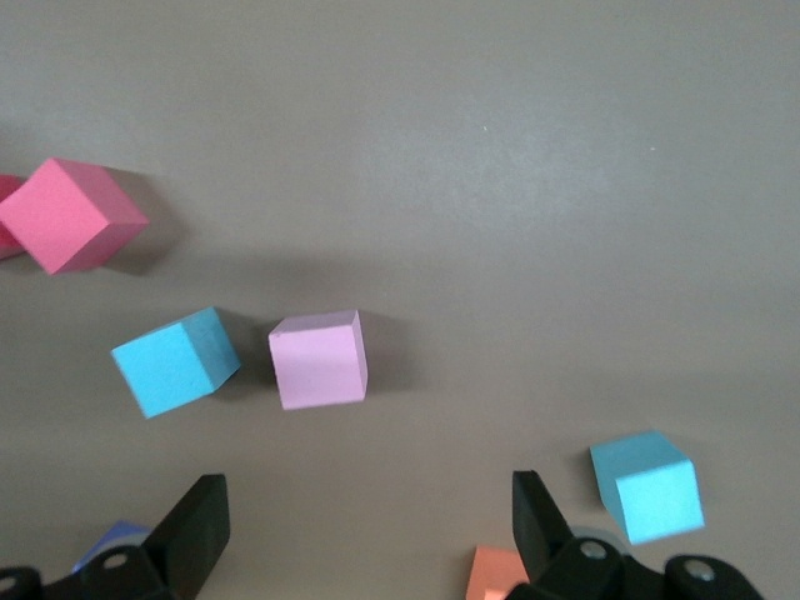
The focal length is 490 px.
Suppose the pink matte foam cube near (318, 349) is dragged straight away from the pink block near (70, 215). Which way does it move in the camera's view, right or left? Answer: right
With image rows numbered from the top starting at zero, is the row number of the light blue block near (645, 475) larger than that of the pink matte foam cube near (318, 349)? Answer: yes
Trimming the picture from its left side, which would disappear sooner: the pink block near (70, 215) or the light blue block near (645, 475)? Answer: the pink block
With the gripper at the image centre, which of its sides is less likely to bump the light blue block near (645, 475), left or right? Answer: left
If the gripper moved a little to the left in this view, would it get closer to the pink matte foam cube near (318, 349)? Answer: yes
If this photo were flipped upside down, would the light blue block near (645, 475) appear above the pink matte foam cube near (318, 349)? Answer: yes
